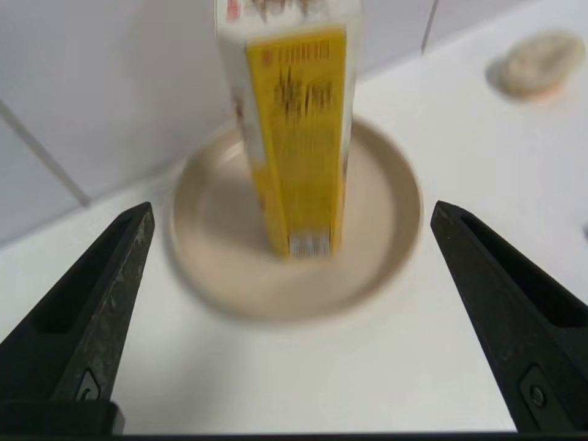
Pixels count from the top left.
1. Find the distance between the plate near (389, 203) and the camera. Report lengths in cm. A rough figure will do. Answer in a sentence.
By my estimate, the plate near (389, 203) is 36 centimetres from the camera.
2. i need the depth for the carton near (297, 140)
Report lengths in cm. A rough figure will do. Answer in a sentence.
The distance from the camera to the carton near (297, 140) is 21 centimetres.
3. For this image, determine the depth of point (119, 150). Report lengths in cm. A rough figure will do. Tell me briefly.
Along the camera's viewing axis, point (119, 150) is 35 centimetres out.
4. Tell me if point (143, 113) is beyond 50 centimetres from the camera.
no
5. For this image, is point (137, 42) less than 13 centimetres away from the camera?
no
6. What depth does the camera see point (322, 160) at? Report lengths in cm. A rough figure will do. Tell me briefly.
Point (322, 160) lies at roughly 23 centimetres from the camera.
